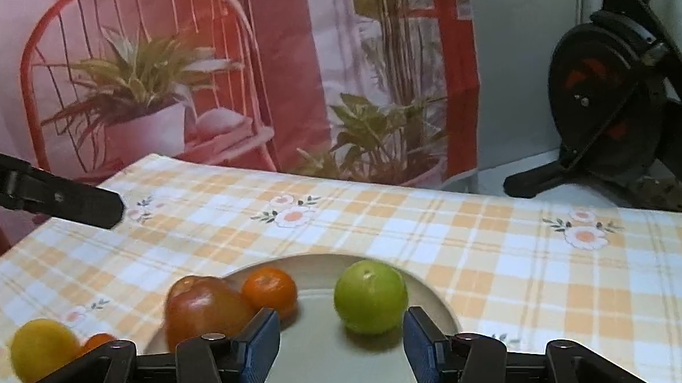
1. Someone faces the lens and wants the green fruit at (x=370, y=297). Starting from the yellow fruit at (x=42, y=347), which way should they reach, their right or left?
left
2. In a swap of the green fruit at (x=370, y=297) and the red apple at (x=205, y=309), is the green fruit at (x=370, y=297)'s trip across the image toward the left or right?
left
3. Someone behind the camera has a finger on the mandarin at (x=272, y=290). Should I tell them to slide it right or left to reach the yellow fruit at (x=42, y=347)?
left
